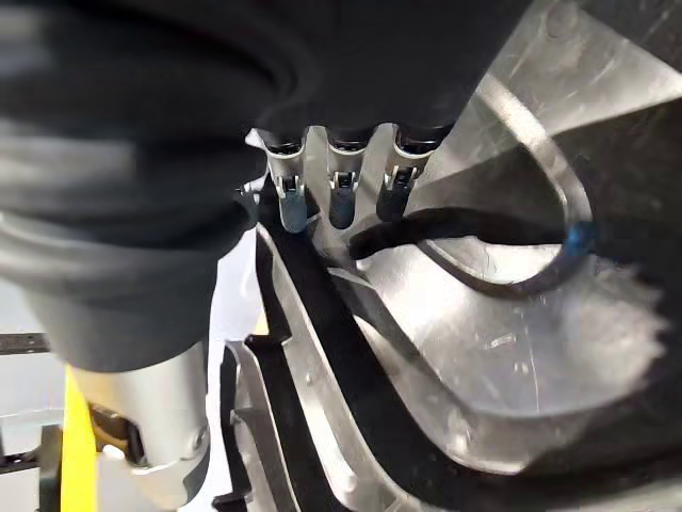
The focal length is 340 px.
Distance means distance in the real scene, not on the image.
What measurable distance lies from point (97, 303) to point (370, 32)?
71 mm

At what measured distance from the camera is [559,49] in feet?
0.410

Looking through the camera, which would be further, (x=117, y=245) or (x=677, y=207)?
(x=677, y=207)

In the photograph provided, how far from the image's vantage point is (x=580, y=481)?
11.5 cm

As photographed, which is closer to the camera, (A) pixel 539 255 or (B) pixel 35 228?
(B) pixel 35 228

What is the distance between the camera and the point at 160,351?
0.084 meters

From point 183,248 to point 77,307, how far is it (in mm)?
25

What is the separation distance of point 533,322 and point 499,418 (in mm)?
46

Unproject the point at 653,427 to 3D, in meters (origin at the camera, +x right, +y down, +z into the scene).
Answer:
(0.105, 0.050, 0.106)

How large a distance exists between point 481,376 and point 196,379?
12.5 centimetres

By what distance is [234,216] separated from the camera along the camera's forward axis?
0.240ft

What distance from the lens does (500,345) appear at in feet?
0.490

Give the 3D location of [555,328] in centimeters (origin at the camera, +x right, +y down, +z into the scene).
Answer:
(9.0, 2.2, 13.2)

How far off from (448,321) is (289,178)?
105 millimetres

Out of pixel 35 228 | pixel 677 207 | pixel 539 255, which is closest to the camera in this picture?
pixel 35 228

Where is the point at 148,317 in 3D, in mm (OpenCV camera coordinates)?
(-39, 10, 74)

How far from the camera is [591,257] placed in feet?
0.401

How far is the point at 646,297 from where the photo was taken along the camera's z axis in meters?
0.110

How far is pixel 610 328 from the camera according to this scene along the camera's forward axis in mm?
118

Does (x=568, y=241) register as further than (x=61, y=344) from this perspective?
Yes

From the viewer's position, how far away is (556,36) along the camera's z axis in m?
0.125

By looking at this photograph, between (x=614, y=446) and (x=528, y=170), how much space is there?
0.105m

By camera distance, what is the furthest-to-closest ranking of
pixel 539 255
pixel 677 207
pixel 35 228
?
1. pixel 539 255
2. pixel 677 207
3. pixel 35 228
